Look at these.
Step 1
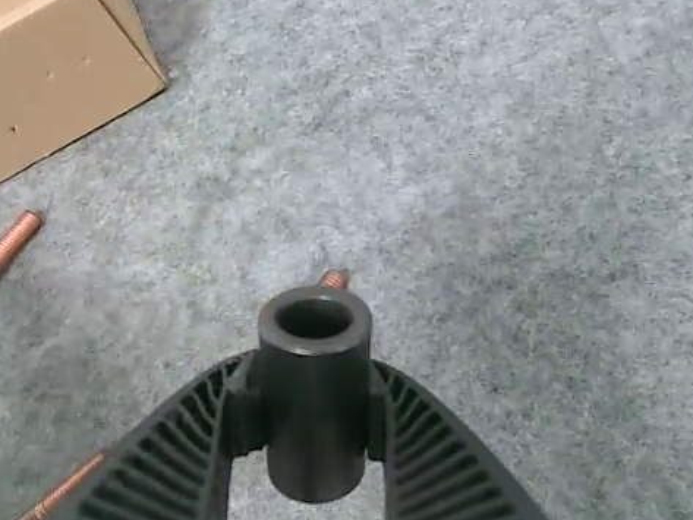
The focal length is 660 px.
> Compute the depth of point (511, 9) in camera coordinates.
The camera is 11.3in from point (511, 9).
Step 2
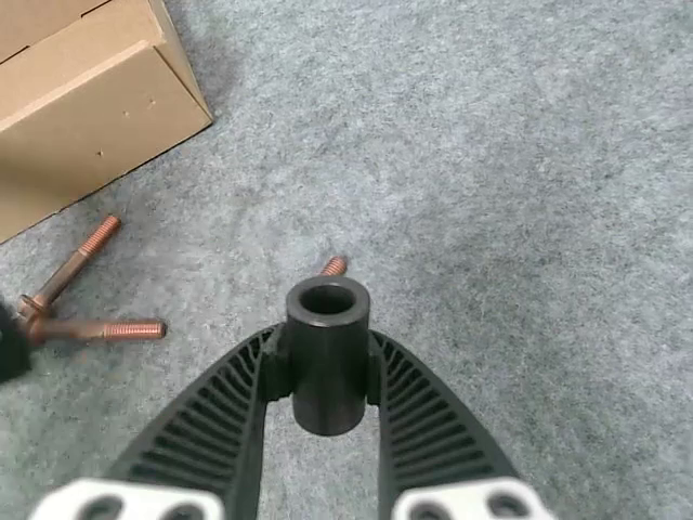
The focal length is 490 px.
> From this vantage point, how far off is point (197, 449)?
It's about 3.3in away.
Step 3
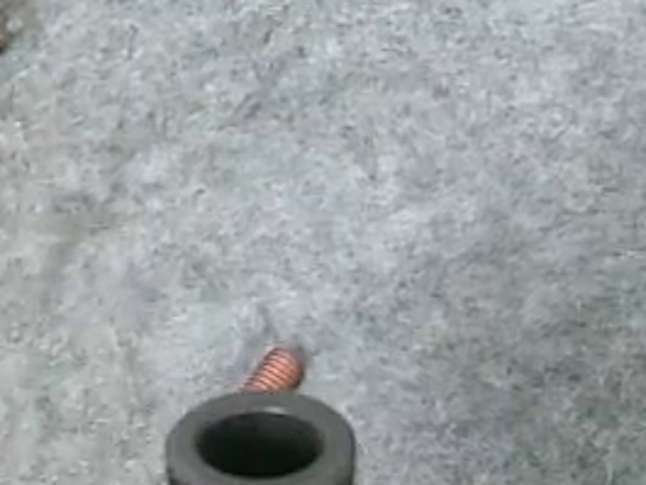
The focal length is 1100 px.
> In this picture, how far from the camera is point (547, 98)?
It's about 10.6in away.
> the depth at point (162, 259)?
Around 10.7in.
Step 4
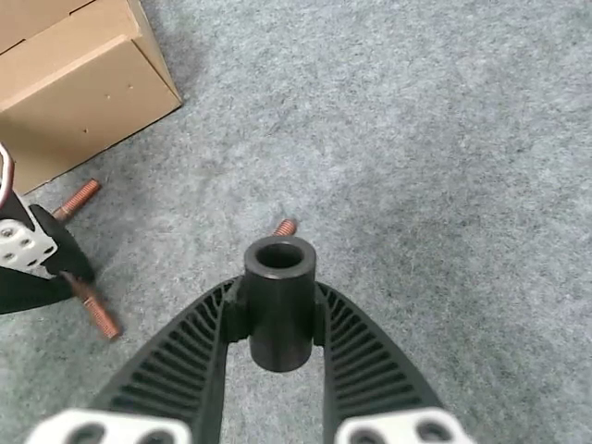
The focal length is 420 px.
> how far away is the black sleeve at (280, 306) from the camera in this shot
The black sleeve at (280, 306) sits about 4.5in away.
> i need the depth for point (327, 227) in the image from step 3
The depth is 10.5in.
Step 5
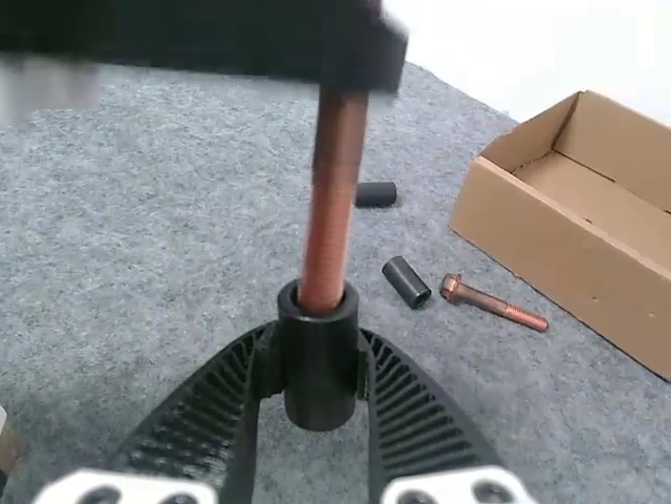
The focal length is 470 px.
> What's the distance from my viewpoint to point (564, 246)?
Somewhere near 12.1in.
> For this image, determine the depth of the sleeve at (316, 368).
Somewhere near 4.6in.
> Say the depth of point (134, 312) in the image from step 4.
Estimated at 10.0in.
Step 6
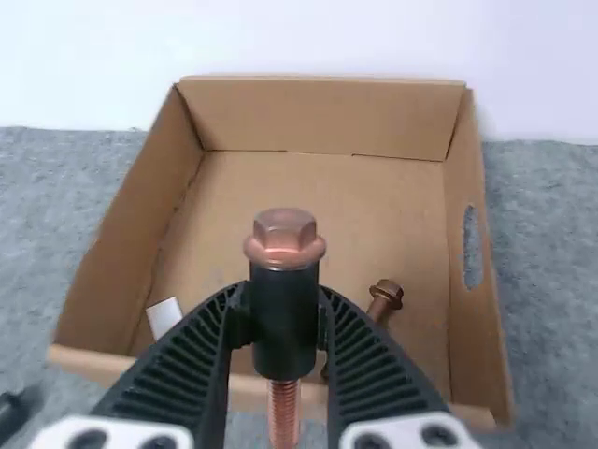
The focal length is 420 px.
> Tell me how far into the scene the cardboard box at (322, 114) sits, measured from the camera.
Around 11.4in.
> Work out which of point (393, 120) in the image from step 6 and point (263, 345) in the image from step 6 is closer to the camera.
Should be point (263, 345) in the image from step 6.
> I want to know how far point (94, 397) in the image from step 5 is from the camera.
Roughly 9.7in from the viewpoint.
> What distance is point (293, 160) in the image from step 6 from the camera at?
Somewhere near 12.5in.
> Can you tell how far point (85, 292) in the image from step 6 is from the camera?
Looks like 8.4in.
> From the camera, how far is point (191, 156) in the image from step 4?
Somewhere near 11.5in.
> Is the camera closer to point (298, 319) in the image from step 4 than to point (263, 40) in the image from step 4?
Yes.
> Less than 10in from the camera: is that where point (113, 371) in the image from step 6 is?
Yes.
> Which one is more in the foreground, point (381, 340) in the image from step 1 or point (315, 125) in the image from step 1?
That would be point (381, 340) in the image from step 1.
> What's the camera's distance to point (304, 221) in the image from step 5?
Maybe 13.9in.
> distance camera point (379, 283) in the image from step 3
Maybe 10.1in.
